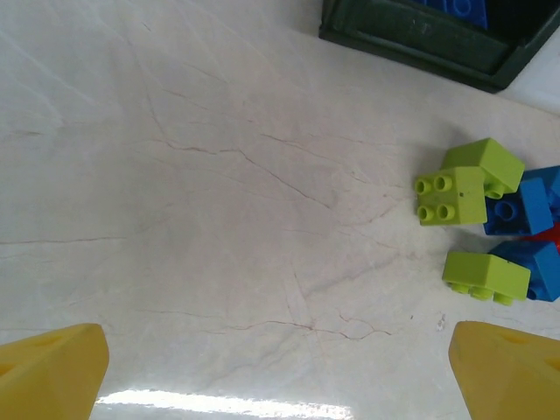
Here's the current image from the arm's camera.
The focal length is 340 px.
Measuring x from the photo's centre, increasing to the left, is the lime green plastic brick at (485, 276)'s horizontal error negative or positive?
Negative
Which direction, left or right, would the lime green lego at (450, 194) need to go to end up on the other side of the blue lego at (539, 257) as seen by the camera?
Right
Which direction should a lid resting on the lime green lego at (450, 194) be shifted in the image to cover the blue lego at (539, 257) instead, right or left?
Right
If the lime green plastic brick at (485, 276) were pushed directly toward the centre of the photo, which way would it move in the image, left or right?
Left
